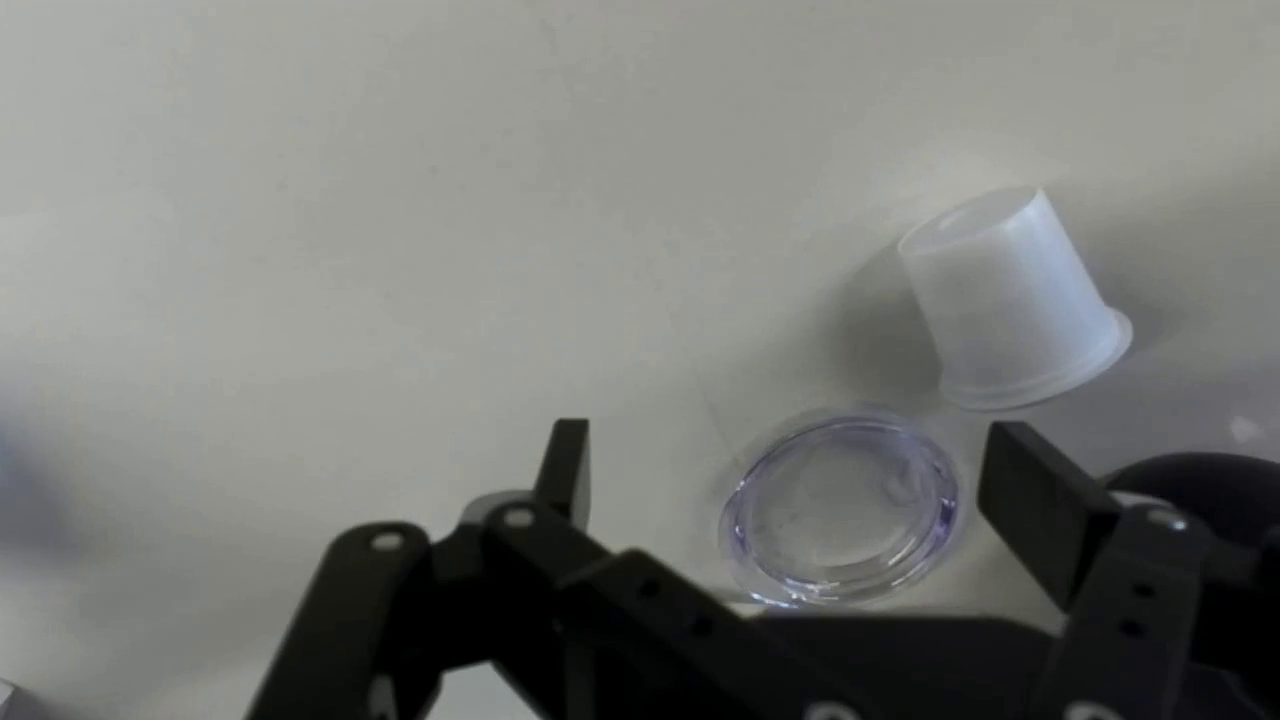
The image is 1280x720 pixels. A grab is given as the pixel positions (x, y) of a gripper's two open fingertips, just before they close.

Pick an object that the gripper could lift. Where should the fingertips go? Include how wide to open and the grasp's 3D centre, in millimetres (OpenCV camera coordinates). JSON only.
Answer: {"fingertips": [[873, 336], [1094, 199]], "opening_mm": 65, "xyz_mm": [92, -25, 201]}

